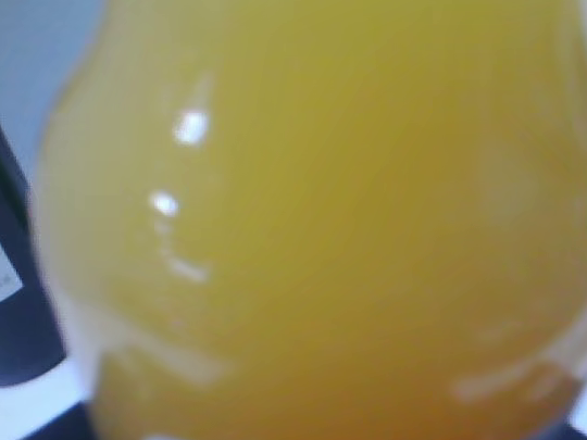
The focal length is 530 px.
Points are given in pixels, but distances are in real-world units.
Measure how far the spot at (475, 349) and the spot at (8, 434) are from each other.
Just about 8.0 in.

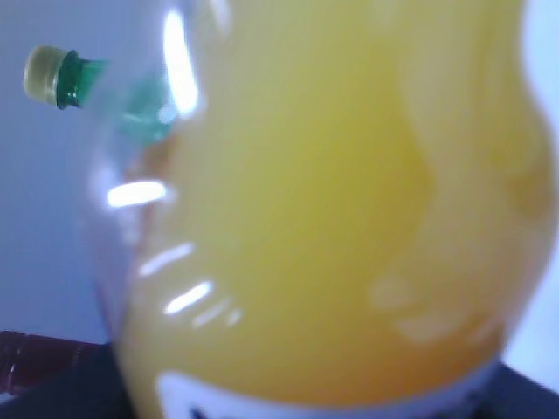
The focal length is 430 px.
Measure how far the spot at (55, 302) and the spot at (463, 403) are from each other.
Just about 10.4 in.

